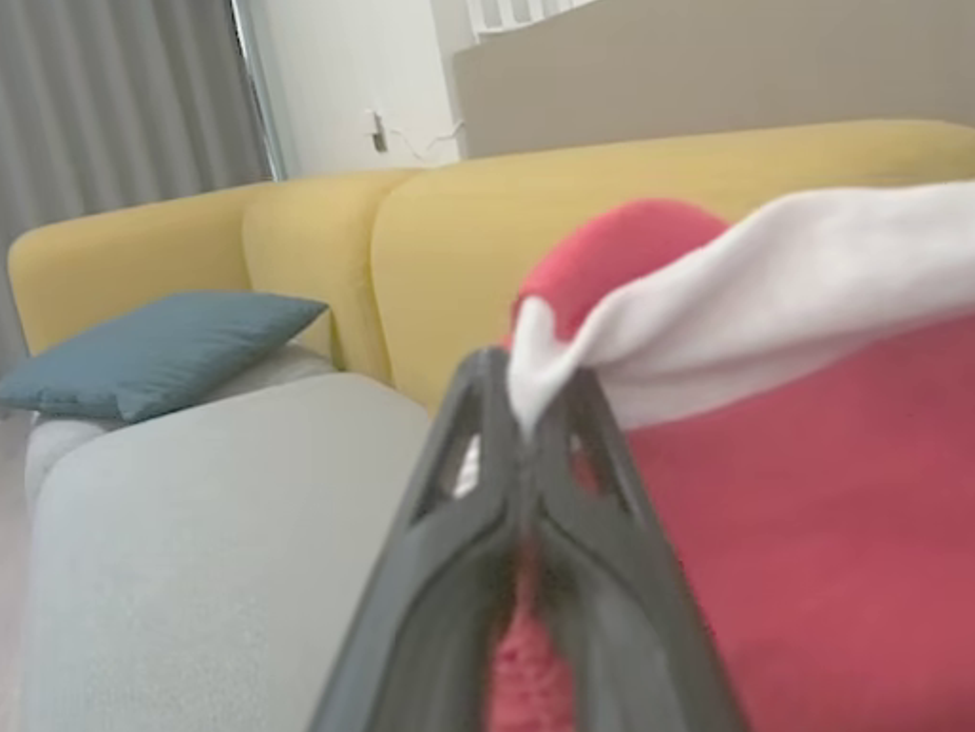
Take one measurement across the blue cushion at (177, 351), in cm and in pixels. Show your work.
Physical size ≈ 53.9 cm
Edges: (31, 410), (310, 299)
Apparent size = √((310 - 31)² + (410 - 299)²) = 300 px
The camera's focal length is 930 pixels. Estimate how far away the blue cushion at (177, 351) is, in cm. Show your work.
Depth = focal length · physical size / apparent size = 930 · 53.9 / 300 = 167.1 cm
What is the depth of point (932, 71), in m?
0.898
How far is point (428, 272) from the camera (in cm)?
139.2
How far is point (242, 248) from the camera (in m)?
2.784
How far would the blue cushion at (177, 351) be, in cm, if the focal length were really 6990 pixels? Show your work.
Depth = focal length · physical size / apparent size = 6990 · 53.9 / 300 = 1255.9 cm
